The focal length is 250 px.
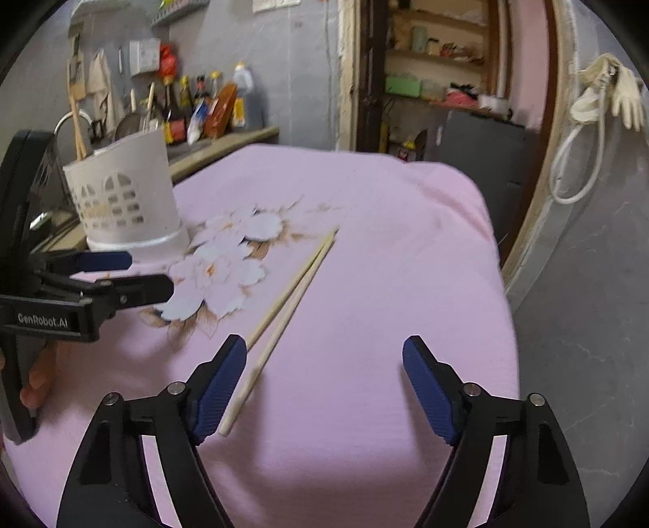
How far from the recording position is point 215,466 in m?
0.092

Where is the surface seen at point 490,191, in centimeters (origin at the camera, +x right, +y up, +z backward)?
(78.8, 37.2, -93.4)

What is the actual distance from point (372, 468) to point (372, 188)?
0.314 metres

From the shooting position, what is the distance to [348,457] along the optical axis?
0.100 meters

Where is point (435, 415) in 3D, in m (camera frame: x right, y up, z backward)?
(0.041, -0.051, -0.072)

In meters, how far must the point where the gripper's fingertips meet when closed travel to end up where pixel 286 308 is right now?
0.057

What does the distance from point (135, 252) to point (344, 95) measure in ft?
2.332

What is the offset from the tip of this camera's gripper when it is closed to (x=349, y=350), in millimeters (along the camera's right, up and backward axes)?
(16, -13, -21)

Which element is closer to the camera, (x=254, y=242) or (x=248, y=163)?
(x=254, y=242)

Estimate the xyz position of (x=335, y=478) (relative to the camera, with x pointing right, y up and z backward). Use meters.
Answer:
(0.007, -0.102, -0.091)

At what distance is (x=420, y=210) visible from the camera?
279mm

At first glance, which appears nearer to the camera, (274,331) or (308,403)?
(308,403)

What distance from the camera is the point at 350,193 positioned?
0.314 m

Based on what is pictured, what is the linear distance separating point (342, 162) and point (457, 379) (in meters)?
0.392

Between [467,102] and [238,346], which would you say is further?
[467,102]

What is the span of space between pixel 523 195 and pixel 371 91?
0.950 meters

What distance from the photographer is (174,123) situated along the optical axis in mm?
618

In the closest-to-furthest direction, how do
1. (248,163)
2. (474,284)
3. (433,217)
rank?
1. (474,284)
2. (433,217)
3. (248,163)

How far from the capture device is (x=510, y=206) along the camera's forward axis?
93.1 cm

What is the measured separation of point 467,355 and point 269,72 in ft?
2.922

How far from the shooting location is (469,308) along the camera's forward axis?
0.550 ft

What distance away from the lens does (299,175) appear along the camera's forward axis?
35.6 cm

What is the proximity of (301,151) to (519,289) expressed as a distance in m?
0.955

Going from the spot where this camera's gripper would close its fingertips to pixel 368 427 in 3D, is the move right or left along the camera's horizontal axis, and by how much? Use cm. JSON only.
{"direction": "right", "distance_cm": 2.3}

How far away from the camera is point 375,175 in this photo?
1.162 ft

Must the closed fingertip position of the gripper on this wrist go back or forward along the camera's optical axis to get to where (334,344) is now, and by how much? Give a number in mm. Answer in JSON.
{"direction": "forward", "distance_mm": 25}

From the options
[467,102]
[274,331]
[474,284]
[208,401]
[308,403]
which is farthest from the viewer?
[467,102]
